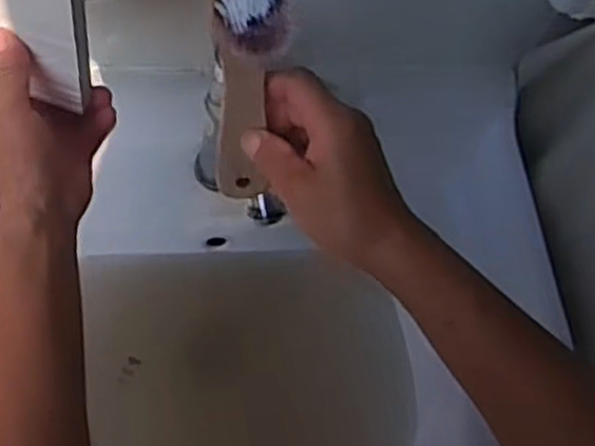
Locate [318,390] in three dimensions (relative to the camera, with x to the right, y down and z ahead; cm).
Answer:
(2.0, 18.5, 84.8)

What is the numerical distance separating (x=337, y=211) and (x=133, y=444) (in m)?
0.526

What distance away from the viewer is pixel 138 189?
31.17 inches

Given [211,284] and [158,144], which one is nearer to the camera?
[158,144]

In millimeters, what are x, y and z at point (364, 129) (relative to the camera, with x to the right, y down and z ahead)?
(35, -52, 447)

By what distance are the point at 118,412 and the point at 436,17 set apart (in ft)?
1.723

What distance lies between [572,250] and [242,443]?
1.303 ft

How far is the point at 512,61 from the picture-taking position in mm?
780

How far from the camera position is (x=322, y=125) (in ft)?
1.405

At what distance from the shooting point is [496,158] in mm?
814

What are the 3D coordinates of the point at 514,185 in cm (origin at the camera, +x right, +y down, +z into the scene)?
(20.9, -3.6, 80.8)

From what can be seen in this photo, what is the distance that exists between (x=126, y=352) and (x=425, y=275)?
506 millimetres

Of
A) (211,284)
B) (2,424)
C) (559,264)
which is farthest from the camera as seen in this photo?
(211,284)

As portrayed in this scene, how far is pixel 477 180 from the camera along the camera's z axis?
32.02 inches

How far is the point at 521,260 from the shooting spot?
2.594ft

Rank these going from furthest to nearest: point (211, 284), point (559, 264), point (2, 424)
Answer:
point (211, 284)
point (559, 264)
point (2, 424)

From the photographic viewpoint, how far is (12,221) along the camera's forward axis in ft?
1.354

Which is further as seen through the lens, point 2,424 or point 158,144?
point 158,144

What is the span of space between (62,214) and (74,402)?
0.358 feet

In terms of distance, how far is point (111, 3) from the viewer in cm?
72.3

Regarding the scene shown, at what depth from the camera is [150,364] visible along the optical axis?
33.66 inches

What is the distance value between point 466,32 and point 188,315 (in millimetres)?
409
